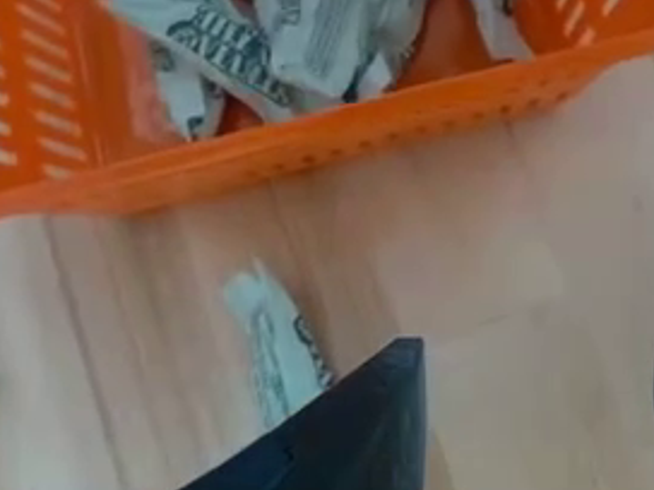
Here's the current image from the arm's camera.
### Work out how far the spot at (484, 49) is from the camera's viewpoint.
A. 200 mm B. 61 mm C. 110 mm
A. 200 mm

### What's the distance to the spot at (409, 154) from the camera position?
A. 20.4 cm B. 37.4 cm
A. 20.4 cm

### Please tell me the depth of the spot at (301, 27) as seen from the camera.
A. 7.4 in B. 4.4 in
A. 7.4 in

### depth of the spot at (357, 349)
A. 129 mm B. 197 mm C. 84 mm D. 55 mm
B. 197 mm

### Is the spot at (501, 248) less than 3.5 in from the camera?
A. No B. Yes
A. No

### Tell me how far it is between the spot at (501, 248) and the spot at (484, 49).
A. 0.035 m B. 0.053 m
B. 0.053 m

